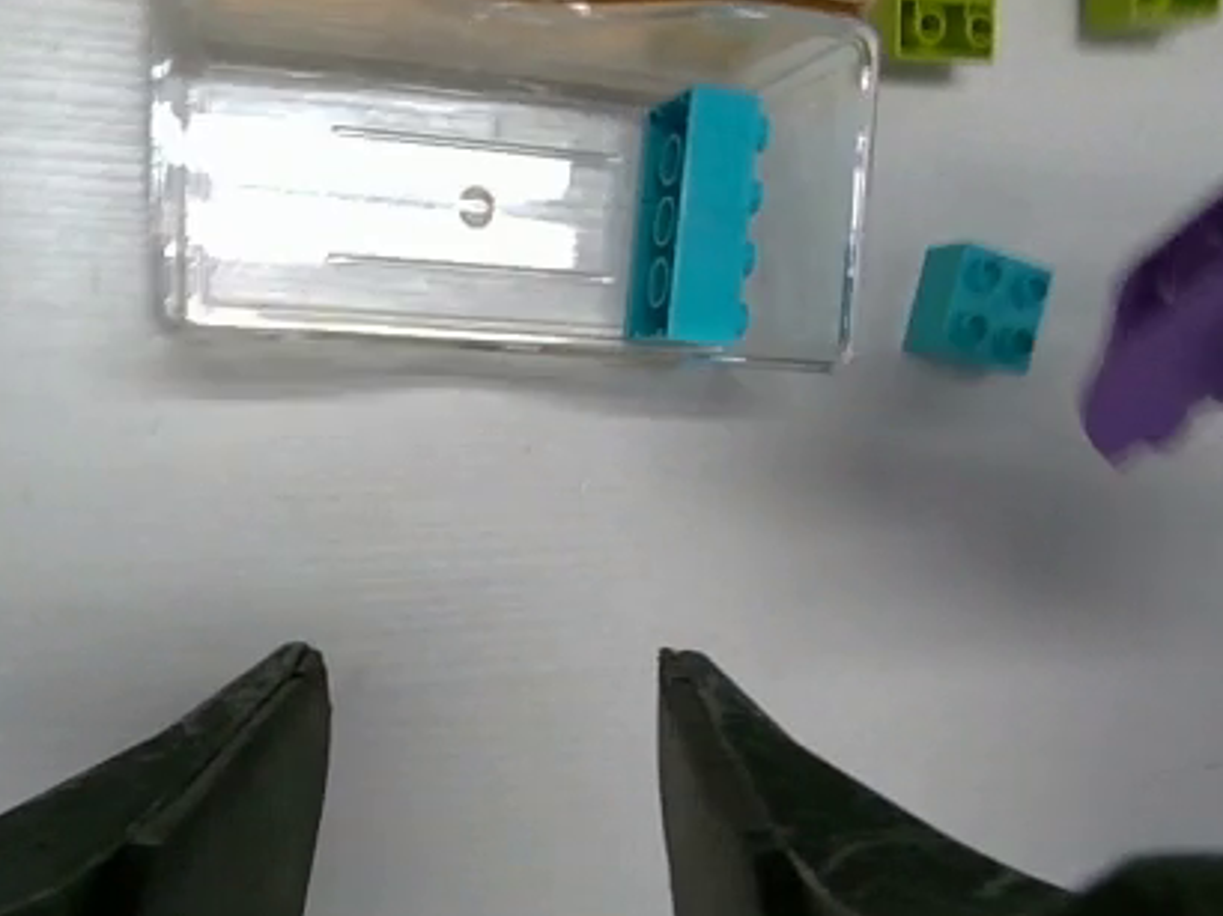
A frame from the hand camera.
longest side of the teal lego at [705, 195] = 2.5 inches.
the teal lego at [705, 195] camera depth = 11.6 inches.
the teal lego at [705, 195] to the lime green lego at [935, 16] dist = 3.6 inches.
